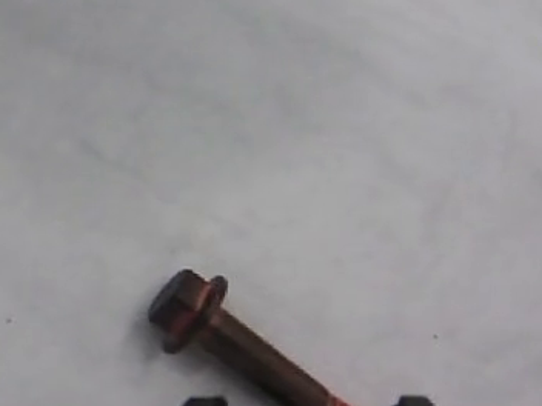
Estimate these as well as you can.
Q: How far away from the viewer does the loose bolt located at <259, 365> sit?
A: Somewhere near 173 millimeters.
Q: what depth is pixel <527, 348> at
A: Close to 208 millimeters.
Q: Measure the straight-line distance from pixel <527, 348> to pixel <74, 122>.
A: 135 millimeters or so.
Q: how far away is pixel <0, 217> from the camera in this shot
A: I'd estimate 171 millimeters.
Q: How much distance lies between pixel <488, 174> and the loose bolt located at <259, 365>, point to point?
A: Around 90 millimeters, point to point.
